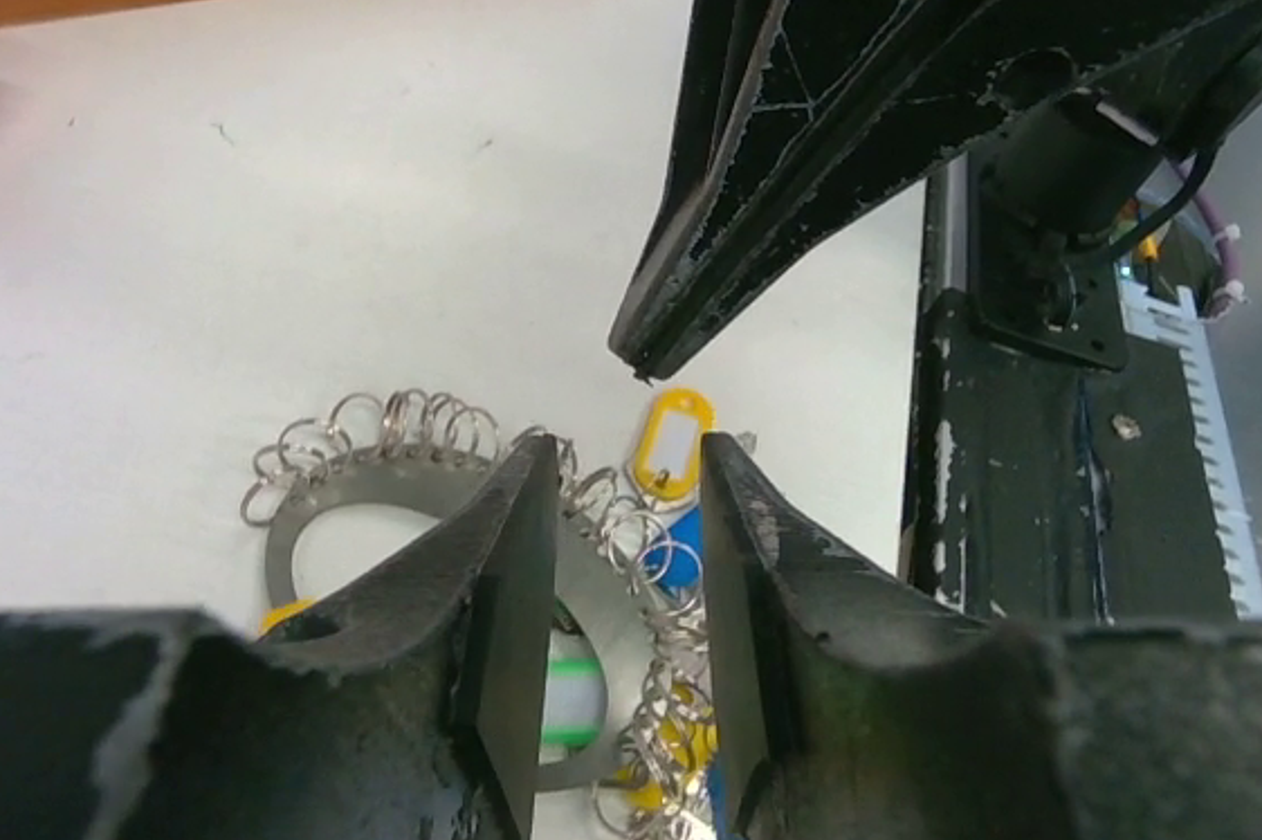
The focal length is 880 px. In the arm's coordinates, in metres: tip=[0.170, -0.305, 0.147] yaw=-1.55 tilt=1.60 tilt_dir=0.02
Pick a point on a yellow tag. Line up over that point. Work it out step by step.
Yellow tag: at (679, 418)
Going straight down, the gripper lands at: (556, 712)
Gap right in the image ≈ 0.039 m
Gap up in the image ≈ 0.105 m
Image right, in the arm's axes = (cos(yaw), sin(yaw)) = (cos(-1.55), sin(-1.55)) = (0.021, -1.000)
Image up, in the arm's axes = (-sin(yaw), cos(yaw)) = (1.000, 0.021)
Move = gap right × image right + gap up × image up = 0.039 × (0.021, -1.000) + 0.105 × (1.000, 0.021) = (0.106, -0.037) m
Target = tip + move = (0.170, -0.305) + (0.106, -0.037) = (0.276, -0.342) m
Distance to move = √(0.106² + (-0.037)²) = 0.112 m
Lined up already (within 0.02 m)? 0.112 ≥ 0.02, so no
